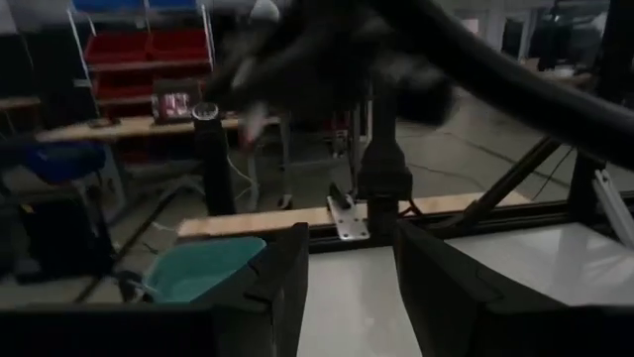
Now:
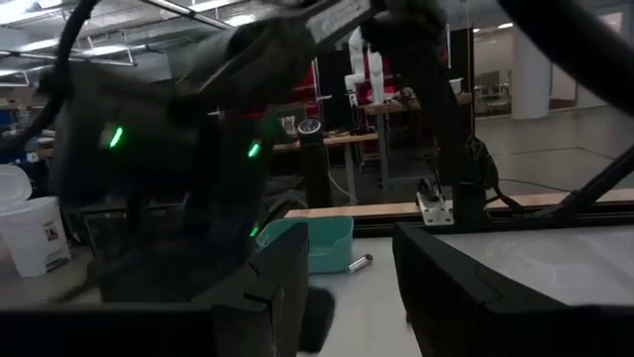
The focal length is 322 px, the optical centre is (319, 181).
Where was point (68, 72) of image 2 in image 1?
moved
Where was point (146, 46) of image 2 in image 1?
out of view
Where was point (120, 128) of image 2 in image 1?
moved
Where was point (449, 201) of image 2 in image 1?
[360, 206]
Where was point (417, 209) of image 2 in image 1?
[330, 219]
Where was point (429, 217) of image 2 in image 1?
[344, 230]
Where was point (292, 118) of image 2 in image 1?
[184, 96]
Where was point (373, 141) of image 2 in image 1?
[274, 124]
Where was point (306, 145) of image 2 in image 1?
[203, 131]
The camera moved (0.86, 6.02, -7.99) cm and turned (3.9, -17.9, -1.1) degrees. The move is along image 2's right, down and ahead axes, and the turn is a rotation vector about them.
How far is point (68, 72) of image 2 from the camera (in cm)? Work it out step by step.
Match in image 1: it moved, so can't triangulate
Depth by eye ≈ 16.1 cm
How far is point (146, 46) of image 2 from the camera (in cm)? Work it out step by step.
Match in image 1: out of view, so can't triangulate
Depth by eye ≈ 451.7 cm
